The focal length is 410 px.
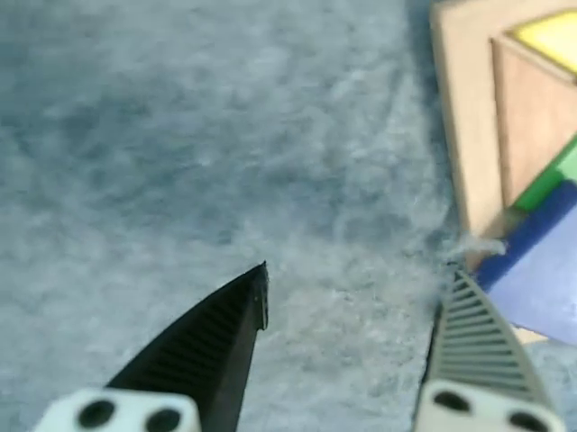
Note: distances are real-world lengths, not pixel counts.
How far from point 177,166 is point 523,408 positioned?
0.10 meters

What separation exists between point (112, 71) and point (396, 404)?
0.17 meters

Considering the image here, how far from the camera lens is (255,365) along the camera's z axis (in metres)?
0.17

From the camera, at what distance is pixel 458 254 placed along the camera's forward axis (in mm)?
135

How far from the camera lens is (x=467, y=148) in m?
0.11

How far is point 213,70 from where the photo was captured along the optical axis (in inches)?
4.34

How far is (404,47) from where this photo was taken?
10.6cm

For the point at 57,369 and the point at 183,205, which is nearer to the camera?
the point at 183,205

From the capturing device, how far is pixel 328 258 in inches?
5.62

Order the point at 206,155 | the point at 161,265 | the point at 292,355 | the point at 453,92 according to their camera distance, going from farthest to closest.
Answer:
the point at 292,355 > the point at 161,265 > the point at 206,155 > the point at 453,92

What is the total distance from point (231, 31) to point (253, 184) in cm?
4.4

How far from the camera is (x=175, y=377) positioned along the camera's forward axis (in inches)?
3.32

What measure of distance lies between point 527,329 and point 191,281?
117 millimetres

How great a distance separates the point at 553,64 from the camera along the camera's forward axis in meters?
0.10

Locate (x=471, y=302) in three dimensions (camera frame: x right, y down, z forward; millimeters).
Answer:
(46, 21, 102)

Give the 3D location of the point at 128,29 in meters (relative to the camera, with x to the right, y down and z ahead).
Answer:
(-0.041, -0.049, 0.105)

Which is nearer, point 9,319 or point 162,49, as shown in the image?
point 162,49

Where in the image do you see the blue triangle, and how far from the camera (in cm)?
(541, 271), 12.1 cm
